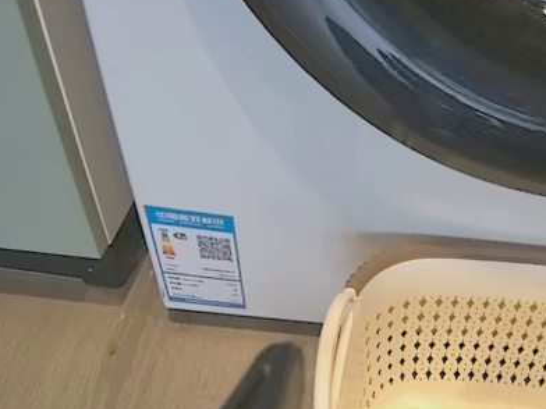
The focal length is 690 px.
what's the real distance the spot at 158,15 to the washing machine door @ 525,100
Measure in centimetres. 21.3 cm
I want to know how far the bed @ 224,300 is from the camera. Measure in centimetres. Not found
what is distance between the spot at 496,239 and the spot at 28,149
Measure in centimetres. 33.1 cm
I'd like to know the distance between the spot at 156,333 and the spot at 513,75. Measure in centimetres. 40.9 cm
